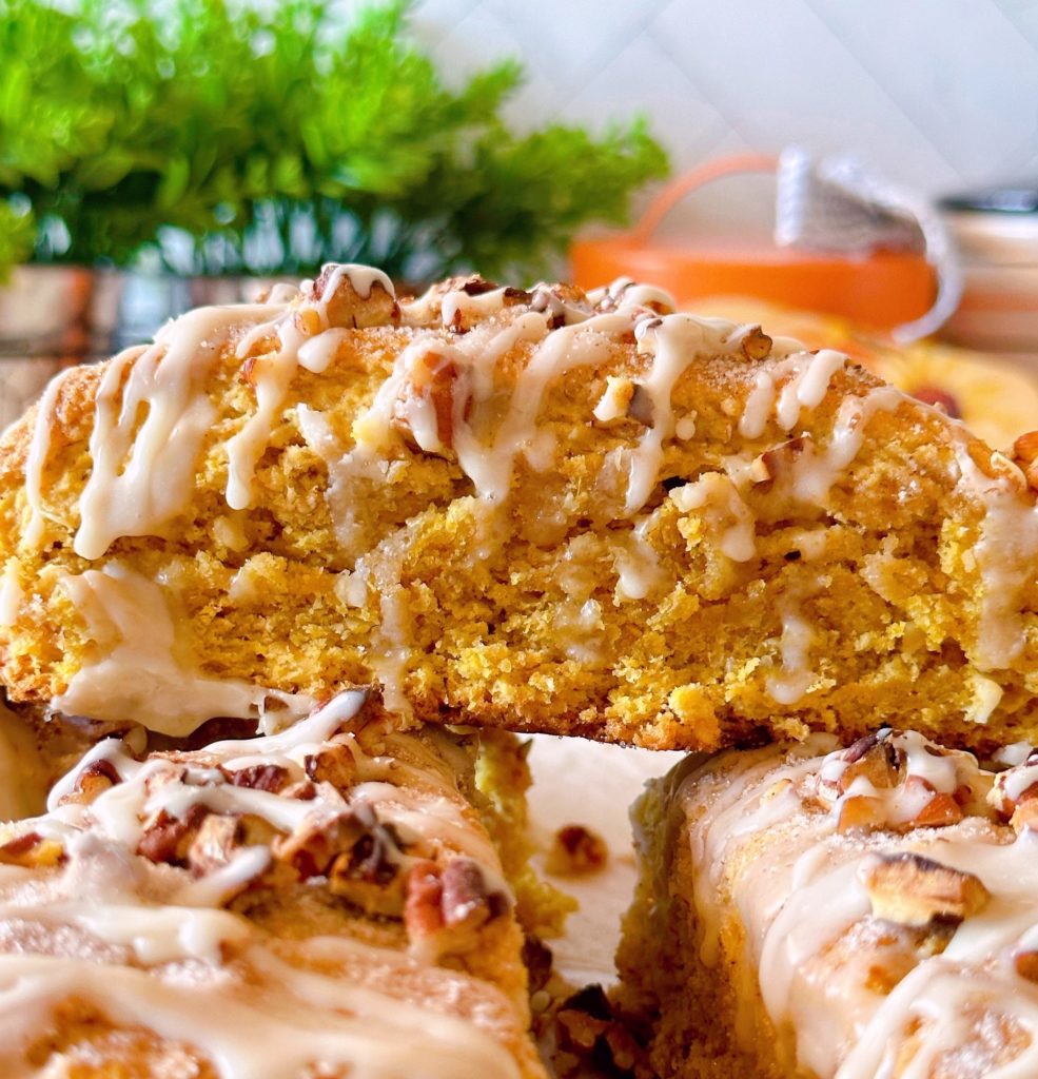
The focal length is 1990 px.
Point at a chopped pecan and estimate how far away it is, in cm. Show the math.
Location: (921, 890)
Edges: (863, 882), (987, 900)
Span in the image = sqrt((987 - 863)^2 + (900 - 882)^2) = 125 px
Real span: about 1.2 cm
Depth = focal length * real span / span in the image = 1990 * 1.2 / 125 = 19.1 cm
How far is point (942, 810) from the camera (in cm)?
20.3
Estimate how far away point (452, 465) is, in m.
0.23
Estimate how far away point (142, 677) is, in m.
0.23
